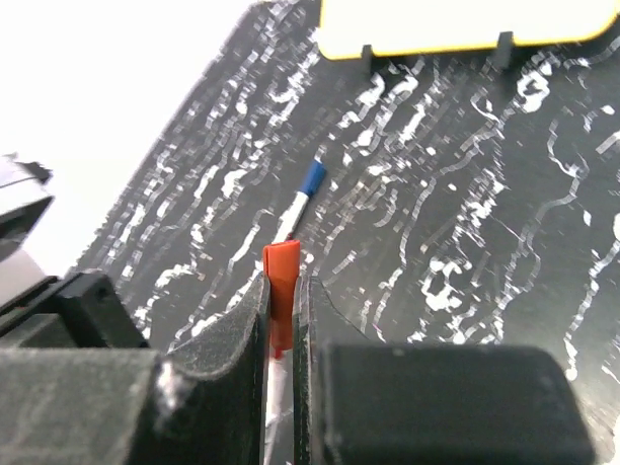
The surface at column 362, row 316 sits 0.33 m from the camera.
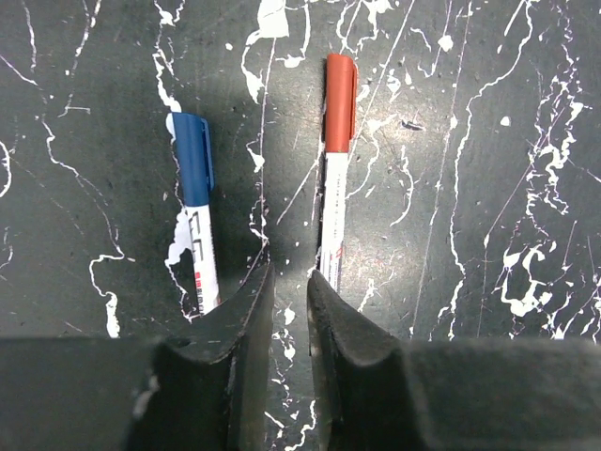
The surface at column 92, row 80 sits 0.16 m from the camera.
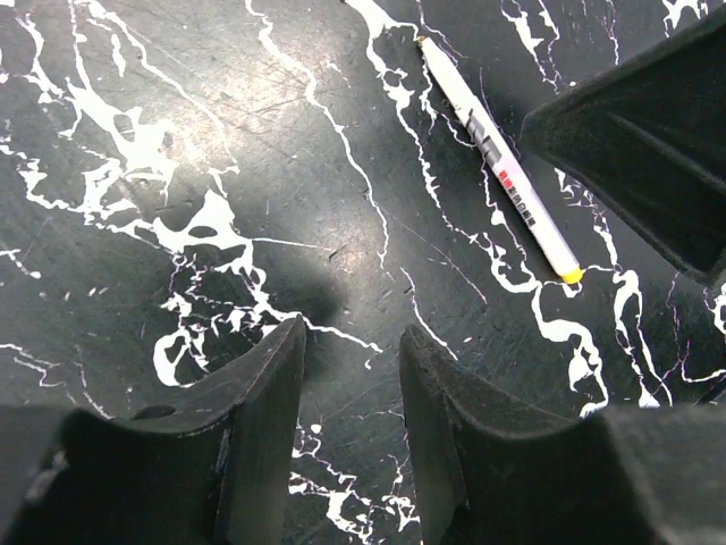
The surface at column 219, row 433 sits 0.06 m from the camera.
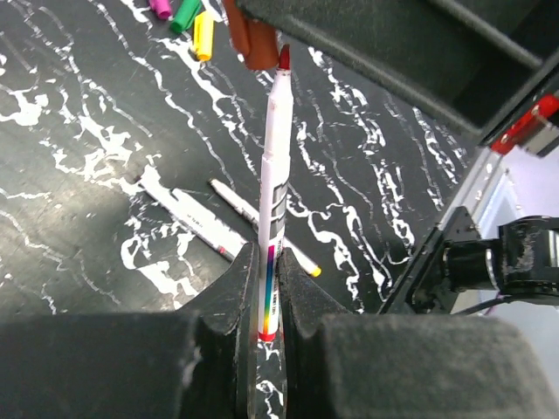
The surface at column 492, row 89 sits 0.10 m from the camera.
